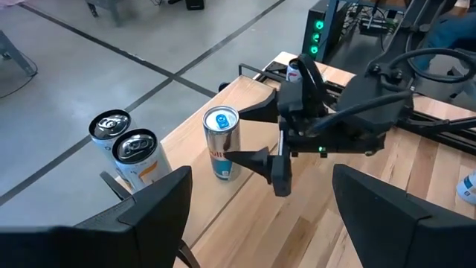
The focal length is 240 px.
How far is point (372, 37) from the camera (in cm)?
250.9
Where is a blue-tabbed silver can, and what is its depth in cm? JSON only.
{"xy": [221, 141], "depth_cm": 34.0}
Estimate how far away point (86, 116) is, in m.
2.000
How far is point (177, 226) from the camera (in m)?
0.087
